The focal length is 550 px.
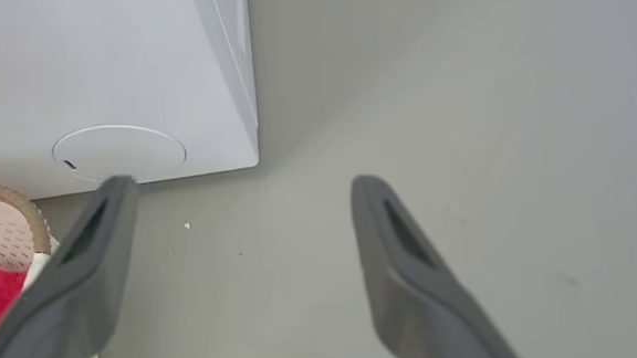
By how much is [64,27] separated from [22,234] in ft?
0.687

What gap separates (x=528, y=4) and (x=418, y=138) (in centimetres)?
20.5

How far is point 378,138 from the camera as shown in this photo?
22.06 inches

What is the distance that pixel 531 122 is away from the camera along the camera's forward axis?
1.825 ft

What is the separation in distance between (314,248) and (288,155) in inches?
4.08

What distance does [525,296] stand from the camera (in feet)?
1.590

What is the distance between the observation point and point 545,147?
543 millimetres

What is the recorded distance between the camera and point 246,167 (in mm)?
520

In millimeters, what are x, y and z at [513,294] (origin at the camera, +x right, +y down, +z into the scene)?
(161, 97, 486)

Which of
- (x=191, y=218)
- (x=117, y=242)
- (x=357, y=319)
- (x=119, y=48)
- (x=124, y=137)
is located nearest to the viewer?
(x=117, y=242)

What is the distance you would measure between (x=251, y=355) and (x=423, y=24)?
1.298 feet

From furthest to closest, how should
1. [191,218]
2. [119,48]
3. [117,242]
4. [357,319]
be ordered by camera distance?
[191,218] → [357,319] → [119,48] → [117,242]

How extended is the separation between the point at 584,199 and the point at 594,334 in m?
0.118

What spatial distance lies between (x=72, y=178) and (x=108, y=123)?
4.29 inches

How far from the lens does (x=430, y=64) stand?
59.4cm

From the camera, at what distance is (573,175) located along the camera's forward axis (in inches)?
20.82

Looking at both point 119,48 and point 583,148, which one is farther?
point 583,148

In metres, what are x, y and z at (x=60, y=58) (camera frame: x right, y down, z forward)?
(-0.172, -0.081, 0.338)

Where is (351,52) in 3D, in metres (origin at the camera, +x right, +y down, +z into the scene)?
(0.035, -0.142, 0.612)

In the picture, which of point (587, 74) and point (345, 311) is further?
point (587, 74)

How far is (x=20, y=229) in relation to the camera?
1.385 ft

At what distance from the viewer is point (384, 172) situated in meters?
0.543

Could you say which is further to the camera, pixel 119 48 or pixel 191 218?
pixel 191 218
